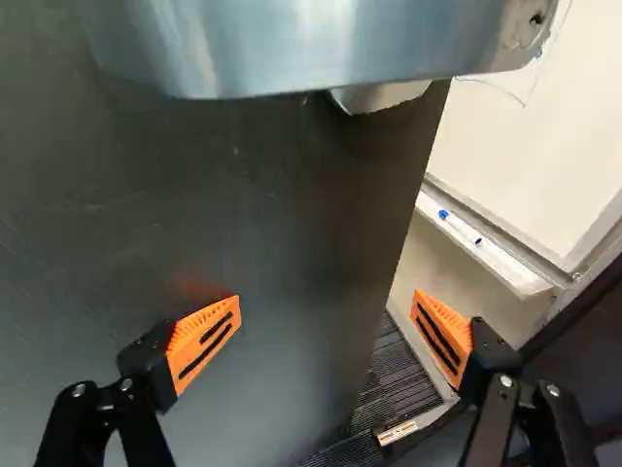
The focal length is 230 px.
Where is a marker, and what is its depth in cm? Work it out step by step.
Pixel: (461, 226)
Endpoints: (439, 210), (481, 242)
Span in the image = √((481 - 439)² + (242 - 210)²) = 53 px
Real span ≈ 12.0 cm
Distance = focal length × real span / span in the image = 230 × 12.0 / 53 = 52.1 cm
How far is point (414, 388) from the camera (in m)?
0.875
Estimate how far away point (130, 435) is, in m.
0.081
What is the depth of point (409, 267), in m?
0.961
